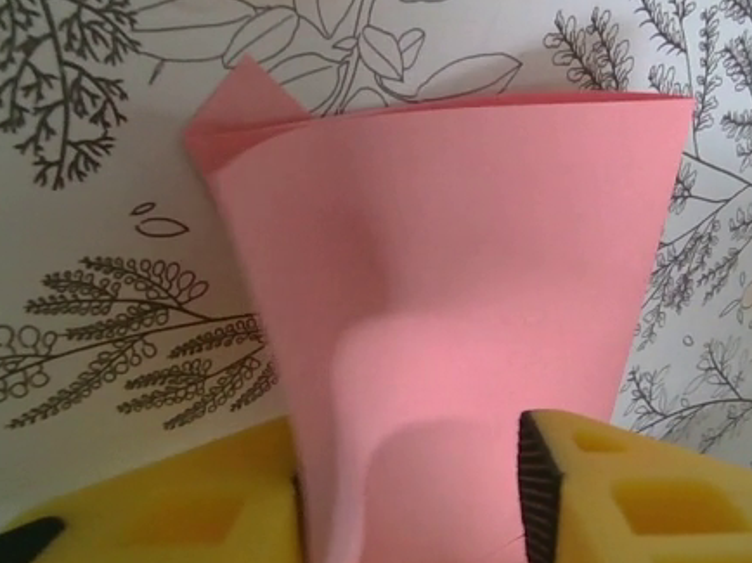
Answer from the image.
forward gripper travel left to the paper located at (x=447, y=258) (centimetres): 1.6
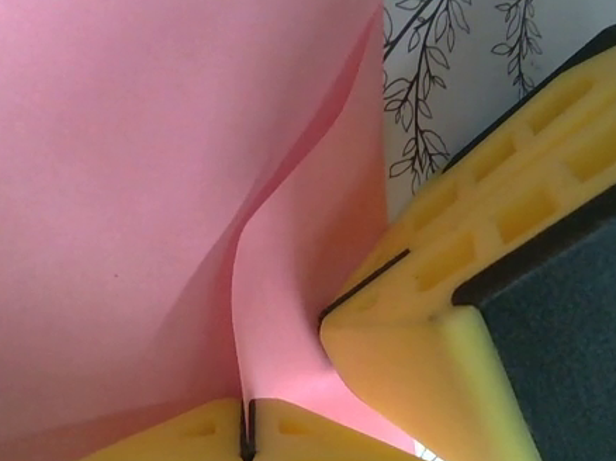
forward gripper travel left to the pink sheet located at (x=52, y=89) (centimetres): 0.9
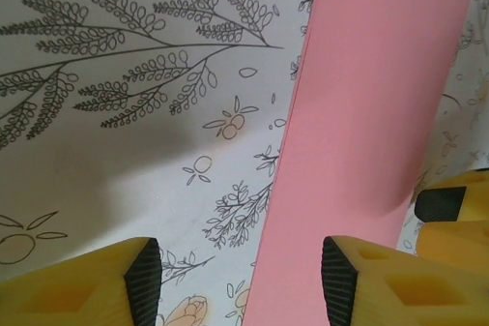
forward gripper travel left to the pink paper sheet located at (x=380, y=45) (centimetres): 7.4
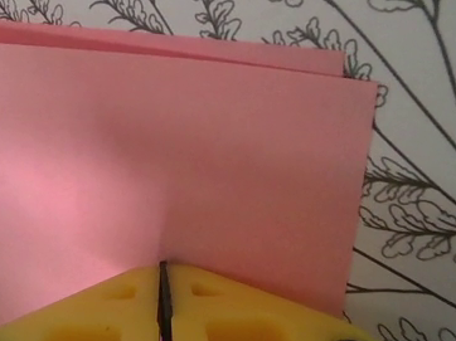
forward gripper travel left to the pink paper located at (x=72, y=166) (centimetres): 0.9
